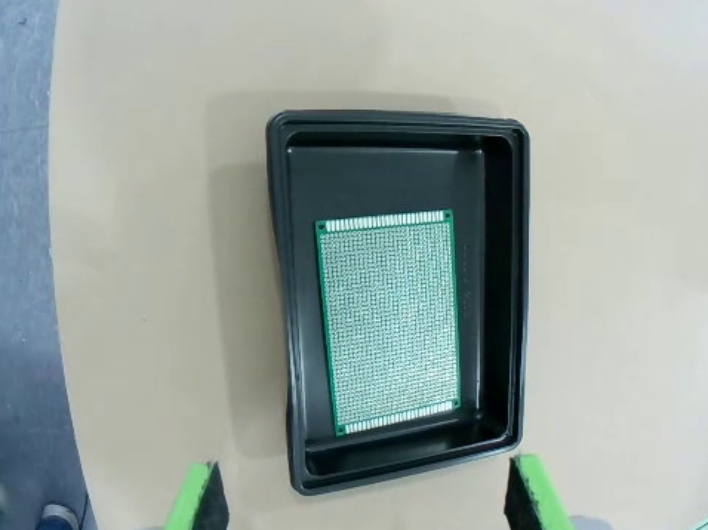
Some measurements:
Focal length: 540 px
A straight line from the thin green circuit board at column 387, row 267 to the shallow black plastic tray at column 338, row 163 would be 0.061 meters long.
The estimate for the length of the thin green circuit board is 0.119 meters.
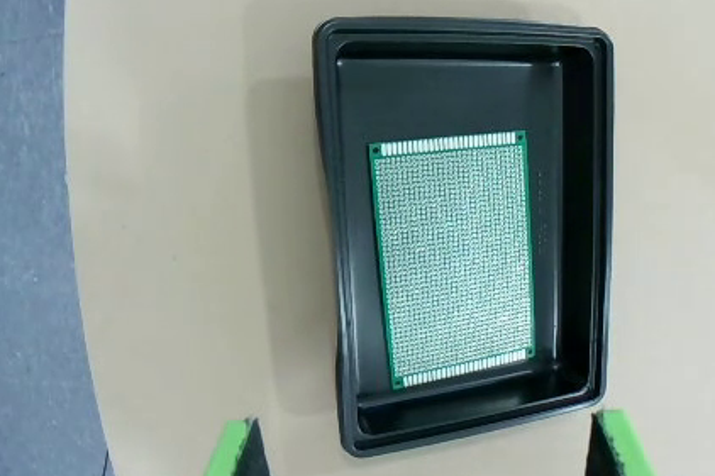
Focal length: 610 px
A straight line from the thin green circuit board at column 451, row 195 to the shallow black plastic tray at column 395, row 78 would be 0.061 meters long.
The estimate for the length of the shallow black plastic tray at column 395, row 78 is 0.188 meters.
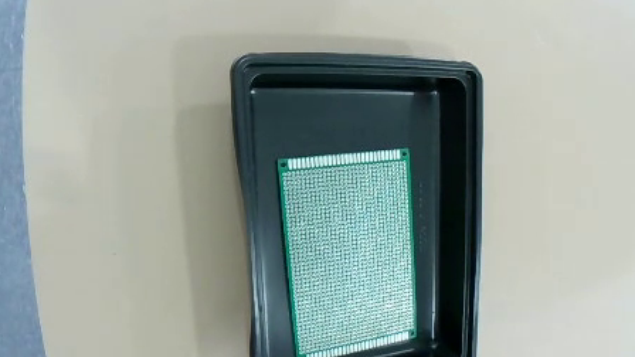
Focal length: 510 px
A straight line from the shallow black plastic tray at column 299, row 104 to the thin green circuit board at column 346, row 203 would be 0.061 meters long.
